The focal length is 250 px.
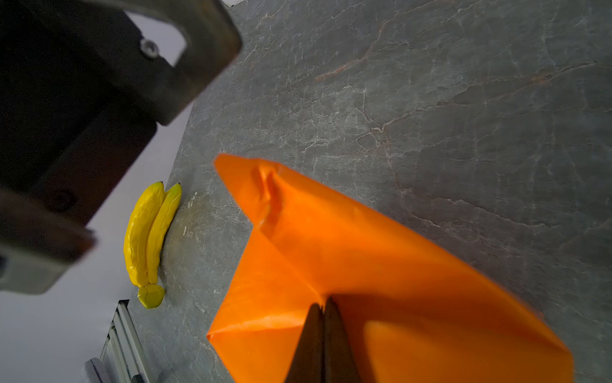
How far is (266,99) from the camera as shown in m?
0.396

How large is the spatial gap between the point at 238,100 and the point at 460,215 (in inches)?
16.05

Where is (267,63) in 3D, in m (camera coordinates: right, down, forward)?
(-0.065, -0.209, 0.419)

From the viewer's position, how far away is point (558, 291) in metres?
0.142

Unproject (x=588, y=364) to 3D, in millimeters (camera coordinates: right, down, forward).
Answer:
(158, 90, 130)

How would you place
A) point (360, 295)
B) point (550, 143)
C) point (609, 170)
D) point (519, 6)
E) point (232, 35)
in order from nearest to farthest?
point (232, 35)
point (360, 295)
point (609, 170)
point (550, 143)
point (519, 6)

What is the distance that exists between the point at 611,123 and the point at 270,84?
38.3cm

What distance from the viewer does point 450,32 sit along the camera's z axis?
21.3 cm

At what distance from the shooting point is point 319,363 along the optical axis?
68mm

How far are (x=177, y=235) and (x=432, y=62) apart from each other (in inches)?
20.20

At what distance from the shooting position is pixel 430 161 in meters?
0.206

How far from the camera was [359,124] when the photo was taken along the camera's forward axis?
10.42 inches

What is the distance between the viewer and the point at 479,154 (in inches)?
7.14

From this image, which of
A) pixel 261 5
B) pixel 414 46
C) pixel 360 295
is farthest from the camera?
pixel 261 5

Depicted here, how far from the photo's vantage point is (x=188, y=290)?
1.439 ft

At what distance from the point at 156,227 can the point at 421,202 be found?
508 millimetres

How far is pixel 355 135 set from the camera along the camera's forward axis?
264mm

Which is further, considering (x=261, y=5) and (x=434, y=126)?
(x=261, y=5)

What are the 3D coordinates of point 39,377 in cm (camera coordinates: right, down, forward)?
(-56.5, 36.8, 59.0)

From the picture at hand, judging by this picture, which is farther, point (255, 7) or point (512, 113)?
point (255, 7)

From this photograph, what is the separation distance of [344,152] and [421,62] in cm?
11.3

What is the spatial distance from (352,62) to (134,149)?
0.844 feet
